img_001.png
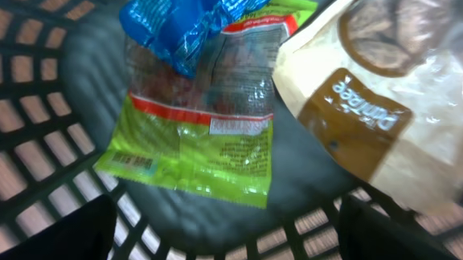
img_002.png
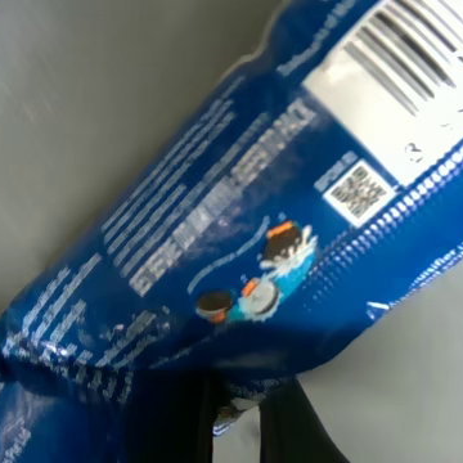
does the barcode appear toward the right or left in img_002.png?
Right.
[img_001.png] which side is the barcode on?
Left.
